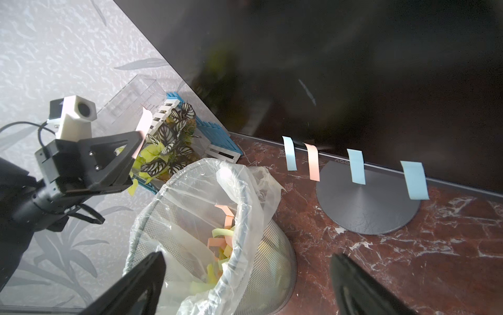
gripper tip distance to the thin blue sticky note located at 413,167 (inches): 9
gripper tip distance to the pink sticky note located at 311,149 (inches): 10
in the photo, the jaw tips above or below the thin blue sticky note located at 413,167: below
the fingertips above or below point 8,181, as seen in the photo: below
